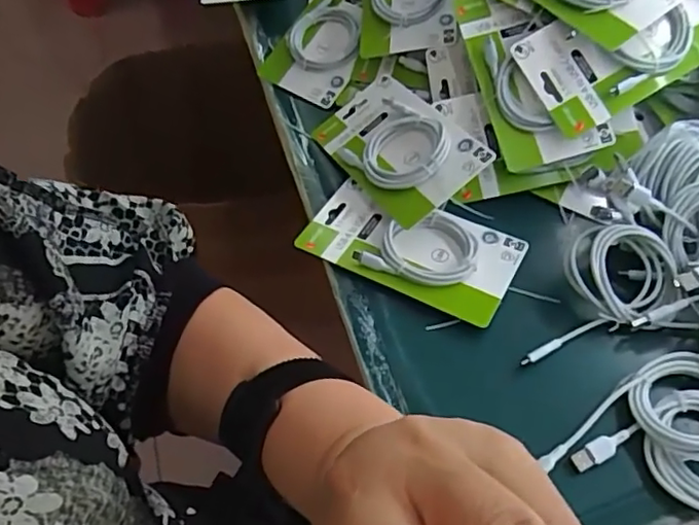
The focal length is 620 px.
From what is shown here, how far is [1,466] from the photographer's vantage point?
21.6 centimetres

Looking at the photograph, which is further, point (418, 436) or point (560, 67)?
point (560, 67)

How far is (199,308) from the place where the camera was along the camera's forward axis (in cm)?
35.0

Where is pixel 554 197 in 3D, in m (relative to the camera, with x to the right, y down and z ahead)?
(0.190, -0.060, 0.565)

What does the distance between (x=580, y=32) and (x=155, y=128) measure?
1.04 meters

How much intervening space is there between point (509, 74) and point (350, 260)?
8.90 inches

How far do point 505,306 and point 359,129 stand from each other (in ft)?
0.76

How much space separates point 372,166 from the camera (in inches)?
22.13

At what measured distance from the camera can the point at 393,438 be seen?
17.6 cm

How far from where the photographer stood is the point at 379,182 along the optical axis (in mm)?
551

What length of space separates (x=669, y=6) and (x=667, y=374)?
1.009ft

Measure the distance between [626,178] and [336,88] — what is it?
321 millimetres

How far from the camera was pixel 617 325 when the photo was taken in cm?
47.6

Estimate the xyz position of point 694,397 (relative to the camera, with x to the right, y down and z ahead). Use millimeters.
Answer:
(249, 98, 437)

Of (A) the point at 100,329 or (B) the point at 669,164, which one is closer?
(A) the point at 100,329

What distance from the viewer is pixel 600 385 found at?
47.0 cm

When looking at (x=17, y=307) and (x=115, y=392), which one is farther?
(x=115, y=392)

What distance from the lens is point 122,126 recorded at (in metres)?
1.34

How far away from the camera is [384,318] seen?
1.643 feet

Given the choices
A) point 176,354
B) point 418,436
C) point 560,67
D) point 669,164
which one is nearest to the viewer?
point 418,436

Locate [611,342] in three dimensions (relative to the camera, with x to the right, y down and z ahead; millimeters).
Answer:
(211, 64, 490)

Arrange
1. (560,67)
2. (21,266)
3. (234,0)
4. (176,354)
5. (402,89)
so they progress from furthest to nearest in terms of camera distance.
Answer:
(234,0), (402,89), (560,67), (176,354), (21,266)

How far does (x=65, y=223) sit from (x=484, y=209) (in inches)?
14.32
